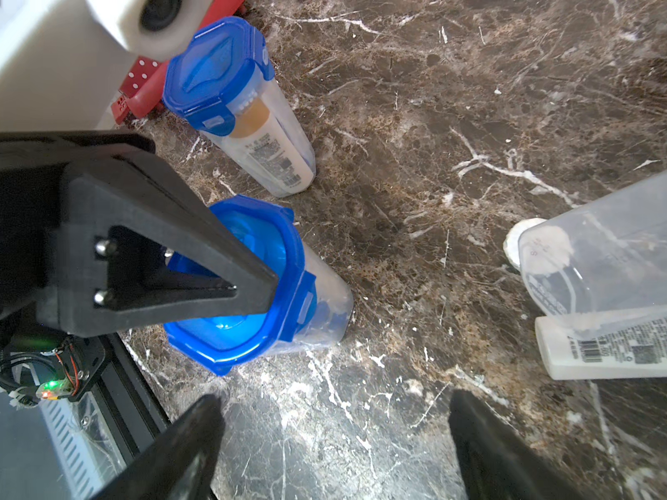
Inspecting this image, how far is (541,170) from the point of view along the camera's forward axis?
251mm

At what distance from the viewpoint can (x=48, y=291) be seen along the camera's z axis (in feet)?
0.346

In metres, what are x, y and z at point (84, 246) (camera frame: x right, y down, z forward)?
(-0.088, -0.001, 0.099)

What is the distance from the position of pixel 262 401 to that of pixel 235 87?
25.8 cm

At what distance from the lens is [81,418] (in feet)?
1.108

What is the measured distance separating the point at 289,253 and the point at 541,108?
28.6cm

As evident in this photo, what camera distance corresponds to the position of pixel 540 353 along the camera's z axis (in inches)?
8.35

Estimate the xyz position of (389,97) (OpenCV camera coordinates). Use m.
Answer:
(0.067, -0.169, 0.330)

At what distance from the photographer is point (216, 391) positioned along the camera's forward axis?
0.966 ft

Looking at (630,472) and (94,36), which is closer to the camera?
(94,36)

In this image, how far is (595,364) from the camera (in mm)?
181

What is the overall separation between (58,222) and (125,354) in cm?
32.7

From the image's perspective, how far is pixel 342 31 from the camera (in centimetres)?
38.9

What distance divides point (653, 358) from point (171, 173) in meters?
0.287

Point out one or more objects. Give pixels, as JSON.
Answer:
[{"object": "jar", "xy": [318, 311]}]

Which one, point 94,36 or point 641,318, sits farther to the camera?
point 641,318

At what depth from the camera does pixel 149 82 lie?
441mm

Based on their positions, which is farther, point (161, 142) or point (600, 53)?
point (161, 142)
